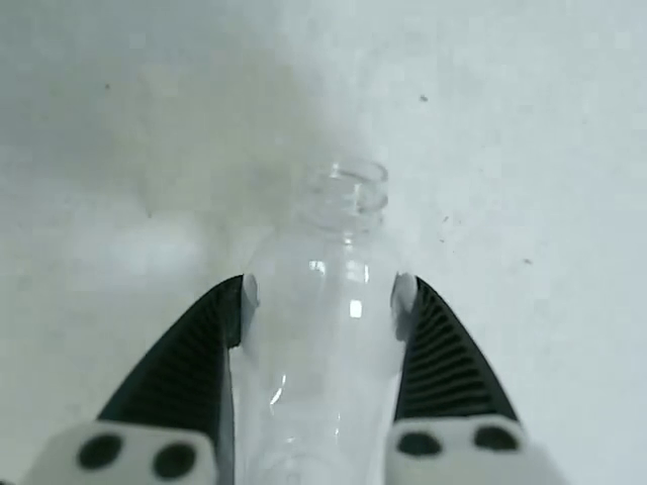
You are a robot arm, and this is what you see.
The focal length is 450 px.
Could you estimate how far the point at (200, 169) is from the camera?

13.1 centimetres.

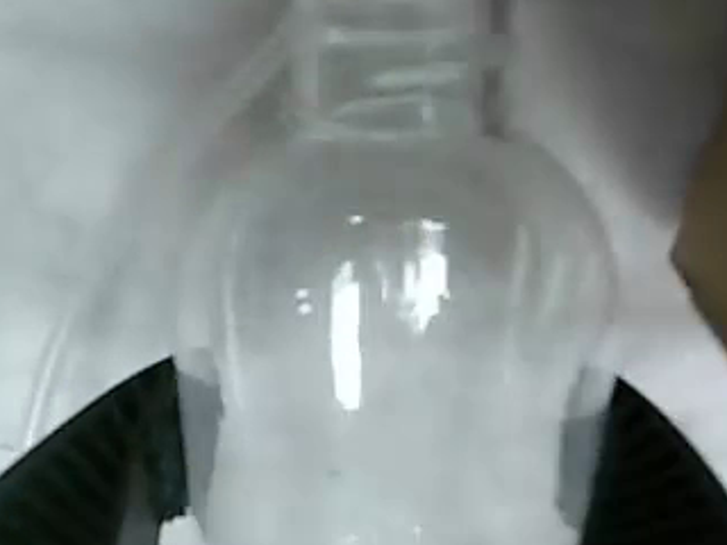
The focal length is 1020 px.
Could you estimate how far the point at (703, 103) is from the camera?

14.0 centimetres.

